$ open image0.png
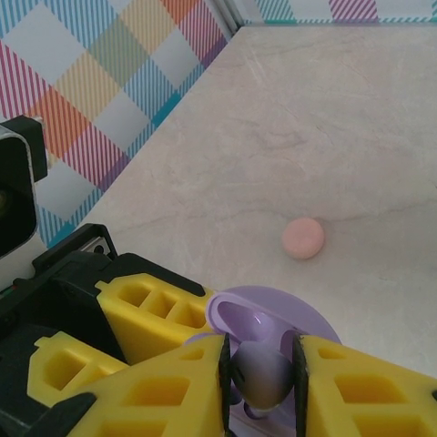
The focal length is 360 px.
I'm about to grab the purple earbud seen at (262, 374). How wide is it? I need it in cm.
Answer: Roughly 1.5 centimetres.
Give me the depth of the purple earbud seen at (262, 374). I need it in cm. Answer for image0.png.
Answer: Roughly 8.6 centimetres.
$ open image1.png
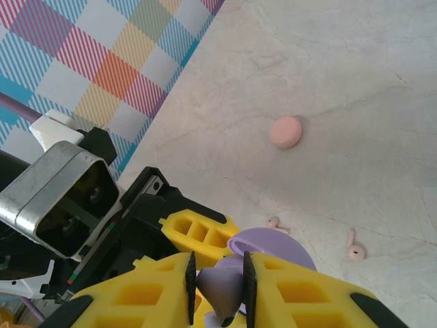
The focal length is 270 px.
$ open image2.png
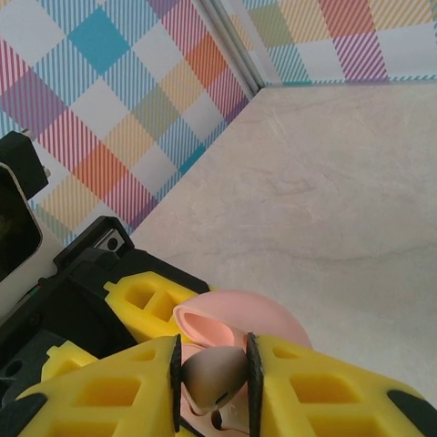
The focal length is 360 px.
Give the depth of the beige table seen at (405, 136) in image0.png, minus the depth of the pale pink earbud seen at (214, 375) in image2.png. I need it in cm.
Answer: 35.1 centimetres.
